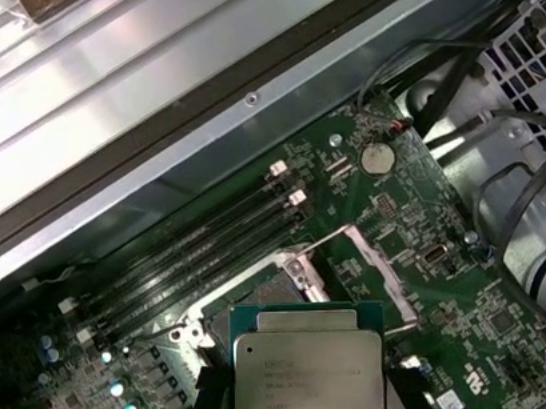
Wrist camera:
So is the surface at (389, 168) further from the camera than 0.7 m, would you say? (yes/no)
no
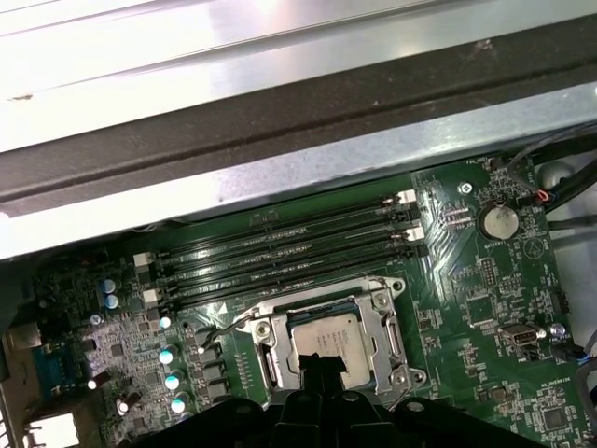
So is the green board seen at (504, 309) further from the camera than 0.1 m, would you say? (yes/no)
yes
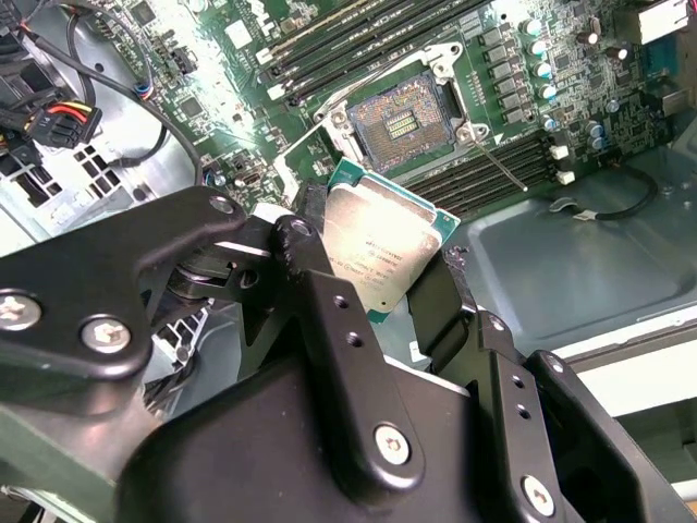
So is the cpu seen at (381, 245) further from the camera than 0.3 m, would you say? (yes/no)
no
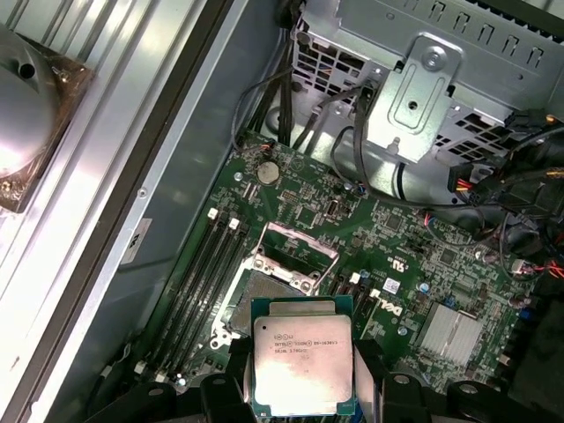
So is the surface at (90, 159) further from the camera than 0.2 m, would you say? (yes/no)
yes
